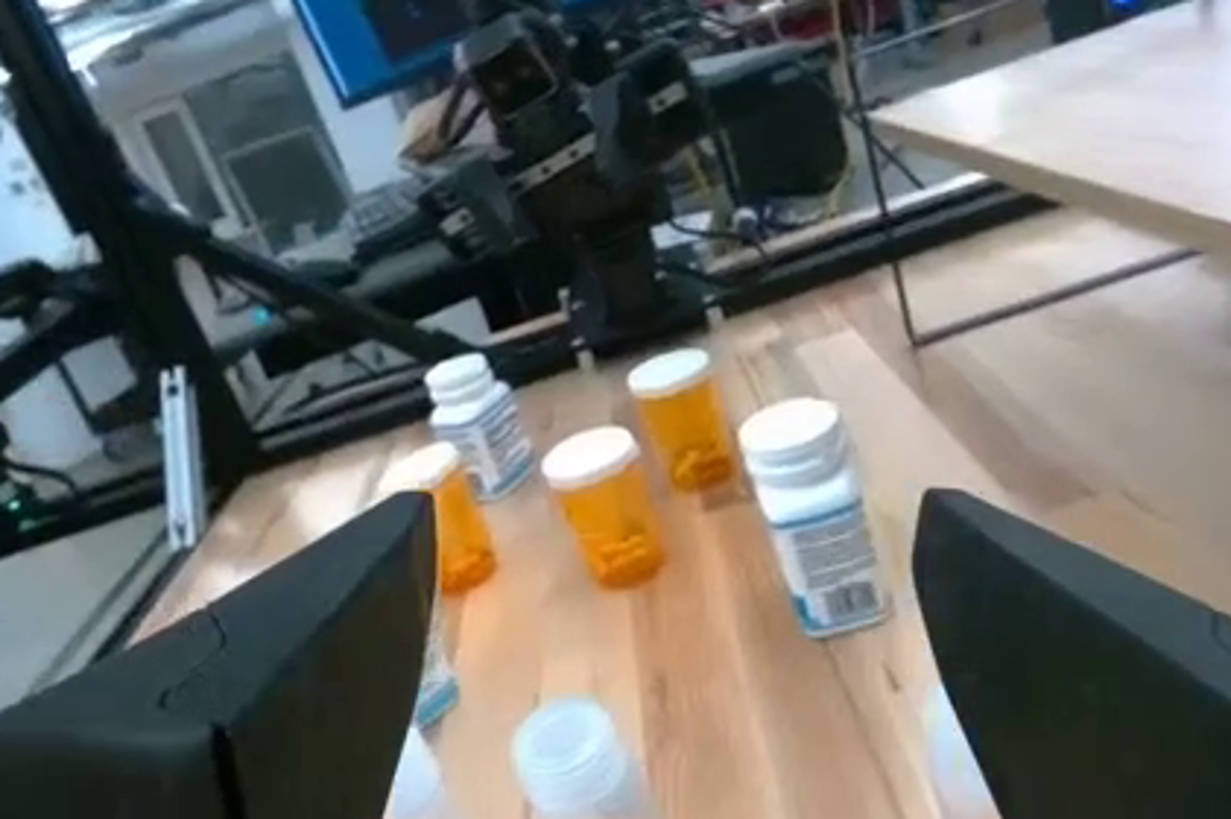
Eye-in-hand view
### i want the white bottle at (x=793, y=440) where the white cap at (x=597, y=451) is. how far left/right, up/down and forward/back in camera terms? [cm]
Left 7.0 cm / down 1.2 cm / forward 9.4 cm

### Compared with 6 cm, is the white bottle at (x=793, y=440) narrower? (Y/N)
Y

